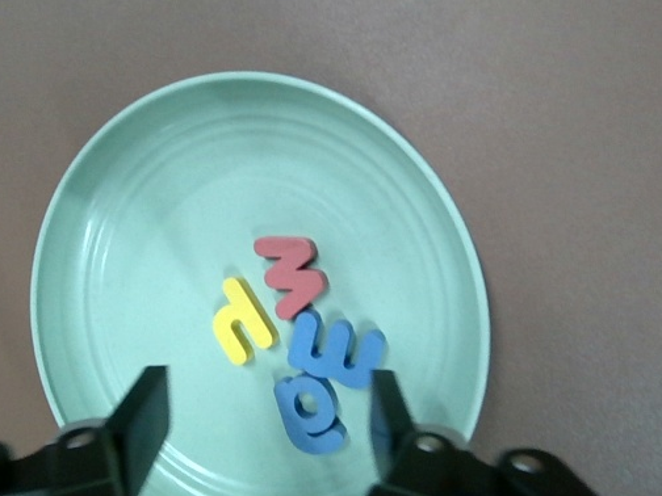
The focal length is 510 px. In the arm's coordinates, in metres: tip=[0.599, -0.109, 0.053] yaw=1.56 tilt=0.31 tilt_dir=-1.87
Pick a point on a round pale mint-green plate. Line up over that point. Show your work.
Round pale mint-green plate: at (128, 223)
Spot straight below the gripper: (311, 362)
Offset right in the picture ~ -0.088 m
Offset up in the picture ~ 0.060 m
Picture right, in the arm's axes = (cos(yaw), sin(yaw)) = (cos(1.56), sin(1.56)) = (0.011, 1.000)
Picture up, in the arm's axes = (-sin(yaw), cos(yaw)) = (-1.000, 0.011)
Move = offset right * picture right + offset up * picture up = -0.088 * (0.011, 1.000) + 0.060 * (-1.000, 0.011) = (-0.061, -0.087) m
New position = tip + move = (0.599, -0.109) + (-0.061, -0.087) = (0.538, -0.196) m
Length of the move = sqrt((-0.061)**2 + (-0.087)**2) = 0.106 m
Lined up before moving (within 0.02 m)? 0.106 >= 0.02, so no
